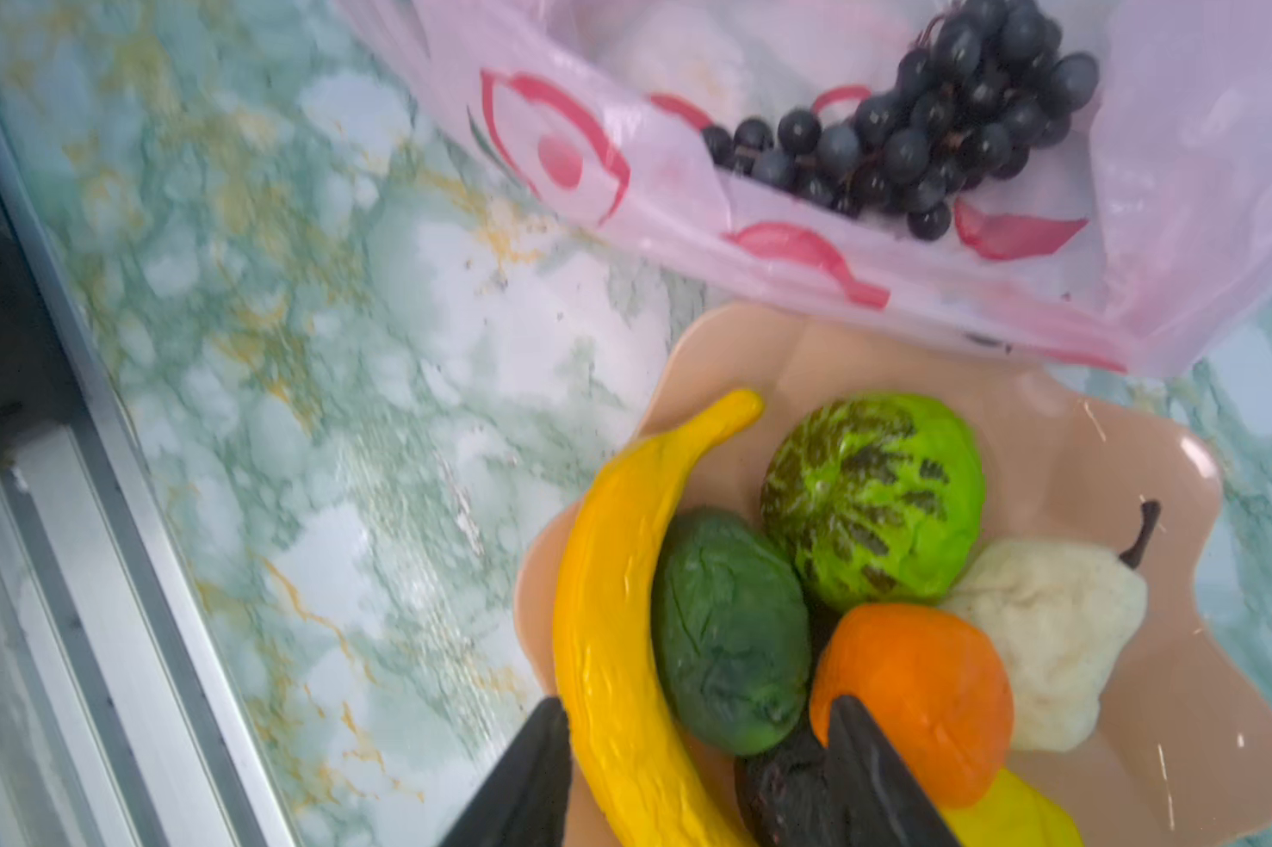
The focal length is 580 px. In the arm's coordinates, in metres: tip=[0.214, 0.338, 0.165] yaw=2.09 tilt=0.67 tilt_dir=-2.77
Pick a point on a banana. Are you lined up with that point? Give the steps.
Banana: pixel (623, 613)
Going straight down, the gripper lands at: (654, 635)
Error right in the picture: about -0.010 m
Error up in the picture: about 0.005 m
Picture right, in the arm's axes = (cos(yaw), sin(yaw)) = (cos(2.09), sin(2.09)) = (-0.496, 0.868)
Picture up, in the arm's axes = (-sin(yaw), cos(yaw)) = (-0.868, -0.496)
Move = error right * picture right + error up * picture up = -0.010 * (-0.496, 0.868) + 0.005 * (-0.868, -0.496) = (0.001, -0.011) m
Goal = tip + move = (0.214, 0.338) + (0.001, -0.011) = (0.215, 0.327) m
Length of the move = sqrt(0.001^2 + (-0.011)^2) = 0.011 m
Lined up (within 0.02 m)? 0.011 < 0.02, so yes
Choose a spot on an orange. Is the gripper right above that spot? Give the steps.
Orange: pixel (914, 698)
Going straight down, the gripper lands at: (654, 635)
Error right in the picture: about 0.068 m
Error up in the picture: about -0.011 m
Picture right, in the arm's axes = (cos(yaw), sin(yaw)) = (cos(2.09), sin(2.09)) = (-0.496, 0.868)
Picture up, in the arm's axes = (-sin(yaw), cos(yaw)) = (-0.868, -0.496)
Move = error right * picture right + error up * picture up = 0.068 * (-0.496, 0.868) + (-0.011) * (-0.868, -0.496) = (-0.024, 0.064) m
Goal = tip + move = (0.214, 0.338) + (-0.024, 0.064) = (0.190, 0.402) m
Length of the move = sqrt((-0.024)^2 + 0.064^2) = 0.068 m
Lined up (within 0.02 m)? 0.068 >= 0.02, so no
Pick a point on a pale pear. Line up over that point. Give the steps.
Pale pear: pixel (1051, 638)
Going straight down, the gripper lands at: (654, 635)
Error right in the picture: about 0.125 m
Error up in the picture: about -0.001 m
Picture right, in the arm's axes = (cos(yaw), sin(yaw)) = (cos(2.09), sin(2.09)) = (-0.496, 0.868)
Picture up, in the arm's axes = (-sin(yaw), cos(yaw)) = (-0.868, -0.496)
Move = error right * picture right + error up * picture up = 0.125 * (-0.496, 0.868) + (-0.001) * (-0.868, -0.496) = (-0.061, 0.109) m
Goal = tip + move = (0.214, 0.338) + (-0.061, 0.109) = (0.153, 0.447) m
Length of the move = sqrt((-0.061)^2 + 0.109^2) = 0.125 m
Lined up already (within 0.02 m)? 0.125 >= 0.02, so no
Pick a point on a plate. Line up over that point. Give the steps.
Plate: pixel (1150, 788)
Going straight down, the gripper lands at: (654, 635)
Error right in the picture: about 0.185 m
Error up in the picture: about -0.057 m
Picture right, in the arm's axes = (cos(yaw), sin(yaw)) = (cos(2.09), sin(2.09)) = (-0.496, 0.868)
Picture up, in the arm's axes = (-sin(yaw), cos(yaw)) = (-0.868, -0.496)
Move = error right * picture right + error up * picture up = 0.185 * (-0.496, 0.868) + (-0.057) * (-0.868, -0.496) = (-0.042, 0.189) m
Goal = tip + move = (0.214, 0.338) + (-0.042, 0.189) = (0.172, 0.527) m
Length of the move = sqrt((-0.042)^2 + 0.189^2) = 0.194 m
Lined up already (within 0.02 m)? 0.194 >= 0.02, so no
